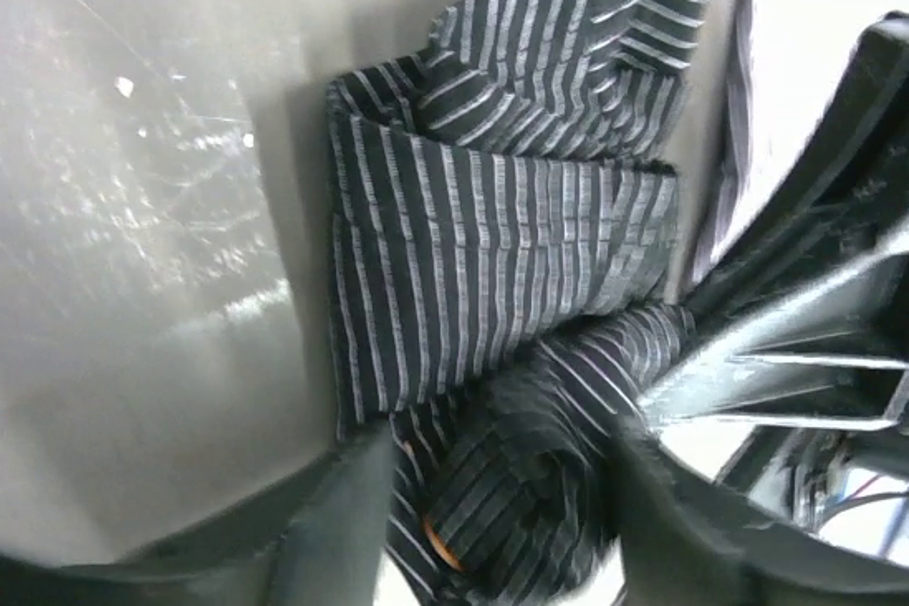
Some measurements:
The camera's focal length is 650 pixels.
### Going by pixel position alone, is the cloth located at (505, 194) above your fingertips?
yes

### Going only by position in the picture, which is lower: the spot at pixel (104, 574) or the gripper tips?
the spot at pixel (104, 574)

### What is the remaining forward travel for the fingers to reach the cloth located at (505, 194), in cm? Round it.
3

